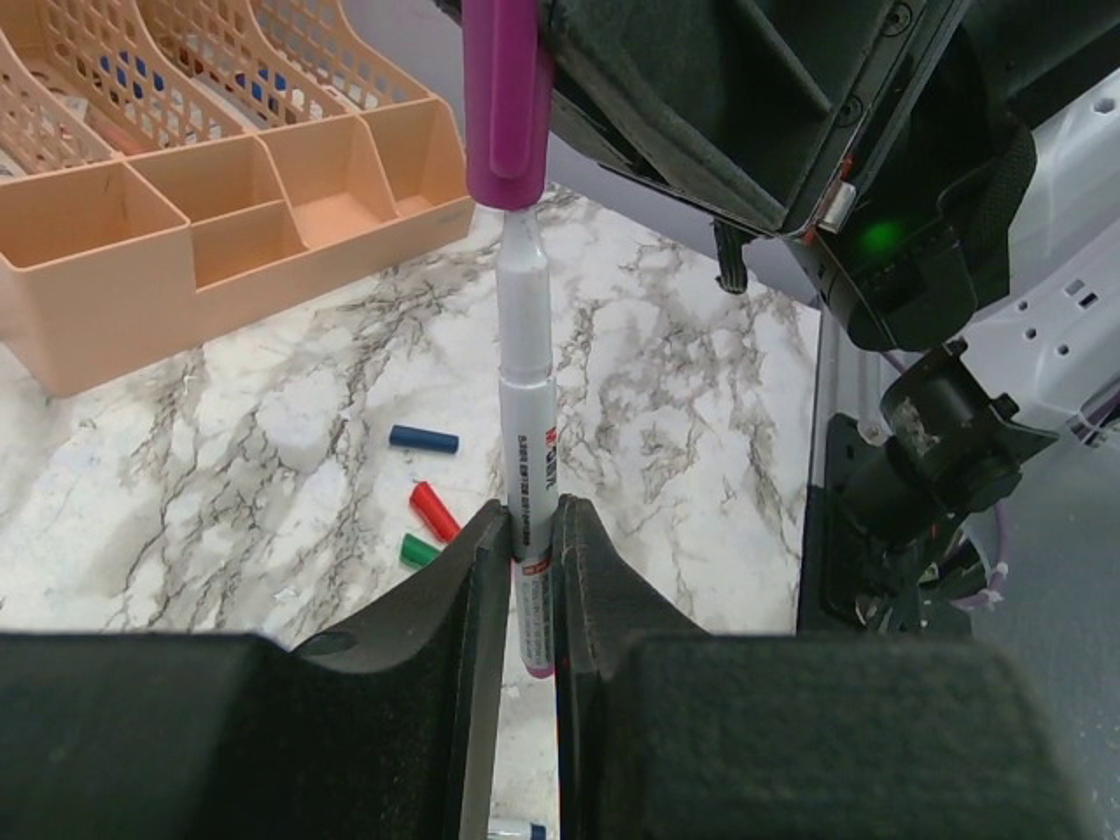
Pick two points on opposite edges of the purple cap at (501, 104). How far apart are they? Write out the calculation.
Physical span ≈ 1.1 cm
Endpoints: (466, 105), (550, 103)
Span in pixels = √((550 − 466)² + (105 − 103)²) = 84 px
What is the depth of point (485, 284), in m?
0.544
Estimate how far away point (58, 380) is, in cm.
35.5
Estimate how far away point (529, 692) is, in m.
0.347
